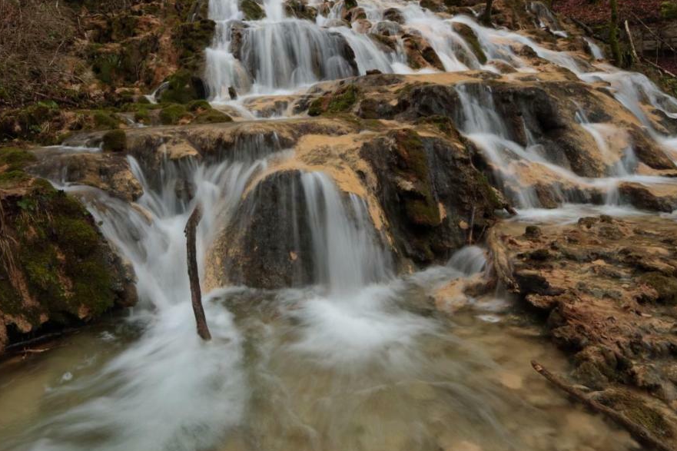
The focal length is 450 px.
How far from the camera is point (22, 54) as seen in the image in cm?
914

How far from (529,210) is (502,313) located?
3.56 metres

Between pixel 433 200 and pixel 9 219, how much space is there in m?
5.22

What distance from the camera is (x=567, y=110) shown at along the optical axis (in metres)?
9.71

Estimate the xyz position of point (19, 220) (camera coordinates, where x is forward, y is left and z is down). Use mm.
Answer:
(4375, 3259, -47)

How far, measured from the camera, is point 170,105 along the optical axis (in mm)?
8945

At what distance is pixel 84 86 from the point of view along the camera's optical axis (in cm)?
970

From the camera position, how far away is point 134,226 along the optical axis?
221 inches

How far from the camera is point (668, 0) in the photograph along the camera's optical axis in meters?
18.6

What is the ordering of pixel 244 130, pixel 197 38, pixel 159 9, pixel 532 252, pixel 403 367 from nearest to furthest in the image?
pixel 403 367
pixel 532 252
pixel 244 130
pixel 197 38
pixel 159 9

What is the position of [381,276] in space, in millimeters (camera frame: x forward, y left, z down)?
(6125, -556, 677)

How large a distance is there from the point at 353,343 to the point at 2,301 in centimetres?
343

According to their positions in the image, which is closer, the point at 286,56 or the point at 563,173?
the point at 563,173

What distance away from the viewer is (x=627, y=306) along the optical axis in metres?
4.54

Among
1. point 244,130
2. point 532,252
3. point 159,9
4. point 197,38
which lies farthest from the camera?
point 159,9

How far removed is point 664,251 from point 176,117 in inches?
315

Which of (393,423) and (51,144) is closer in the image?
(393,423)

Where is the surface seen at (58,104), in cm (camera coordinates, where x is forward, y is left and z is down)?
(872, 573, -247)

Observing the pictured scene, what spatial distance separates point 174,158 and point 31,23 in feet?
21.2

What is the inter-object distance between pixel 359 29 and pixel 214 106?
7.19m

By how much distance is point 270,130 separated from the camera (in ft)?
22.4

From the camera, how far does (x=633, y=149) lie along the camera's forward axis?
379 inches

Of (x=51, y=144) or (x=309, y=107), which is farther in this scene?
(x=309, y=107)
